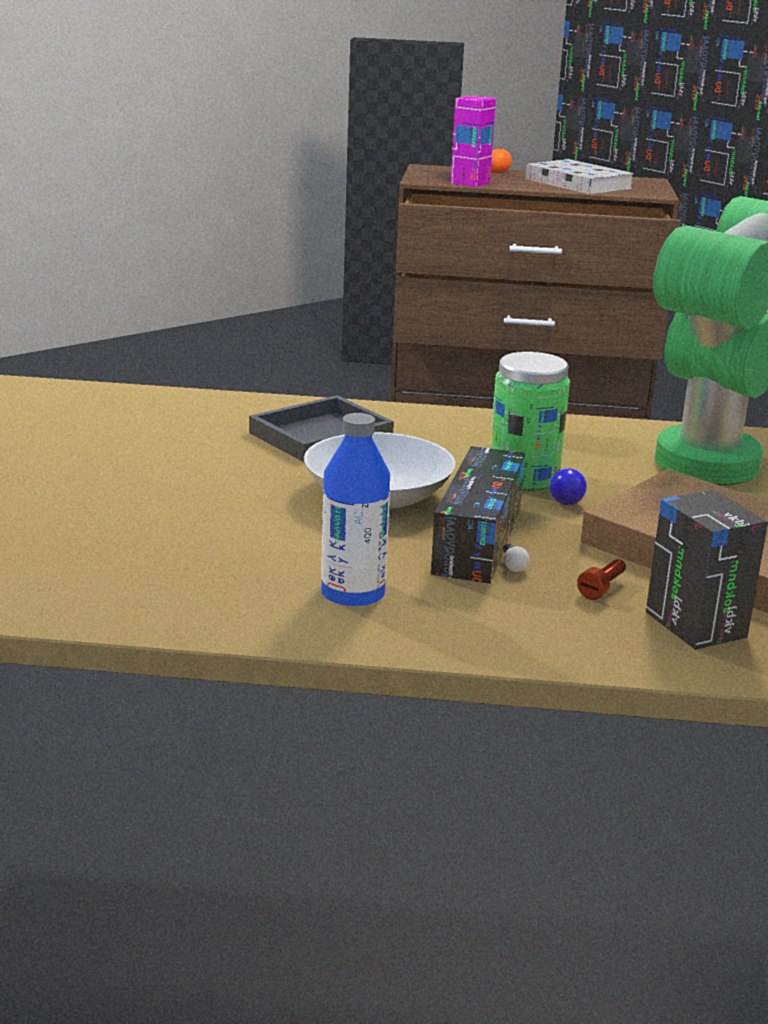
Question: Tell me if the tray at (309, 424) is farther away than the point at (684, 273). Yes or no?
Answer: yes

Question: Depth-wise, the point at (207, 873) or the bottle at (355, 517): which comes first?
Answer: the bottle at (355, 517)

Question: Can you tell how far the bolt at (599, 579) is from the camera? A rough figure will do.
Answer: 4 ft

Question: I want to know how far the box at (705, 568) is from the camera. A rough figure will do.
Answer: 4 ft

